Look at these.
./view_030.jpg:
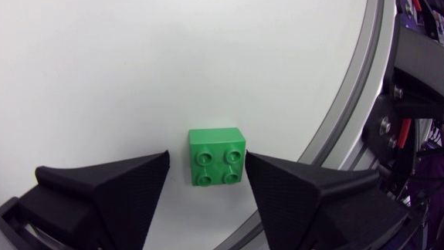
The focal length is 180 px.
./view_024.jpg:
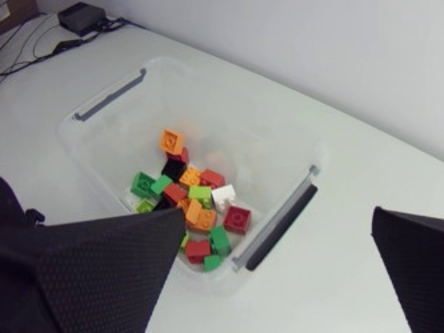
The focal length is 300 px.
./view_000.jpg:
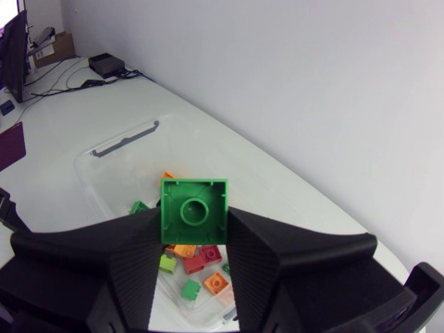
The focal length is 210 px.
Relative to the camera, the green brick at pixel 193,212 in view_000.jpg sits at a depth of 4.0 inches.
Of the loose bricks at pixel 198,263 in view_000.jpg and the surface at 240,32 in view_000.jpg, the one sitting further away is the surface at 240,32 in view_000.jpg.
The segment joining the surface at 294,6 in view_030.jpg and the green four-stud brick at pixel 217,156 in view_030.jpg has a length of 4.4 inches.
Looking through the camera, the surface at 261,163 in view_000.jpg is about 21.7 inches away.
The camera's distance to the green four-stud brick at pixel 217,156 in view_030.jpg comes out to 3.9 inches.
